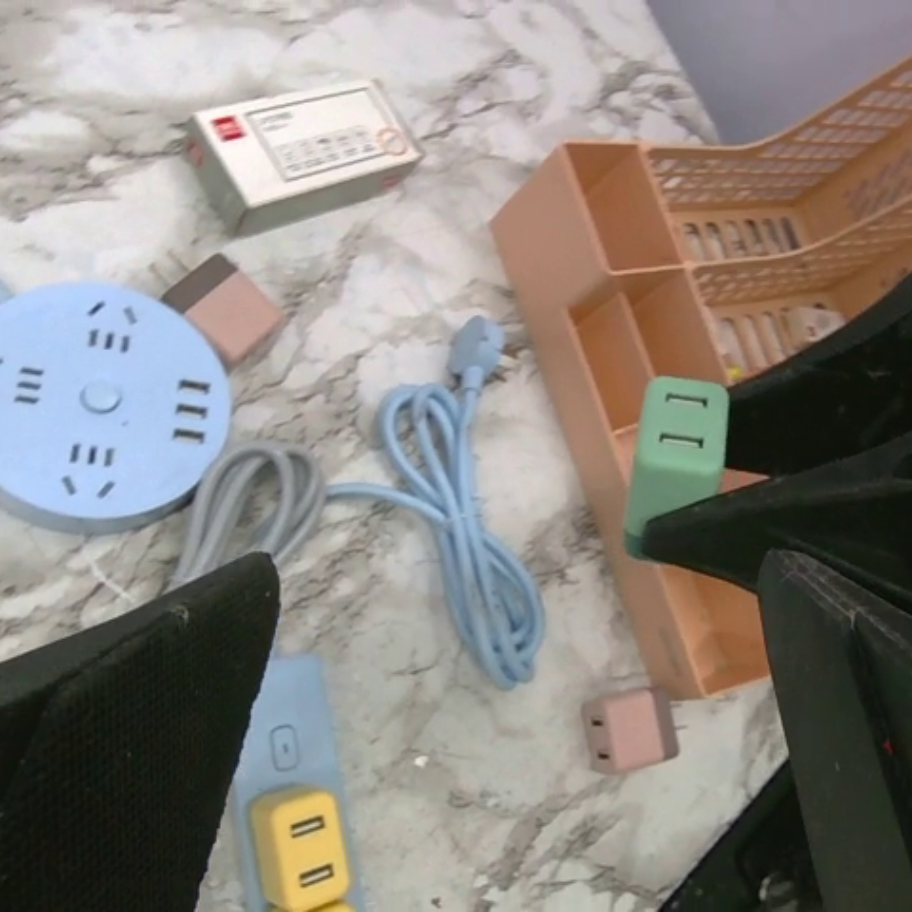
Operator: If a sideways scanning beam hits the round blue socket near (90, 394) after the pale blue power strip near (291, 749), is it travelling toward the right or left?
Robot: Left.
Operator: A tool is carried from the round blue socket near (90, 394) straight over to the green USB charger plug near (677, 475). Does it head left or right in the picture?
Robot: Right.
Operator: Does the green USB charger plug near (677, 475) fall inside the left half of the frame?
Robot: No.
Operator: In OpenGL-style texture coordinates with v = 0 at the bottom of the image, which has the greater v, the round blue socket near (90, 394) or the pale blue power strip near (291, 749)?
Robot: The round blue socket.
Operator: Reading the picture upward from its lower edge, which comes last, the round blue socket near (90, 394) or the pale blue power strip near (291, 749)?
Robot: The round blue socket.
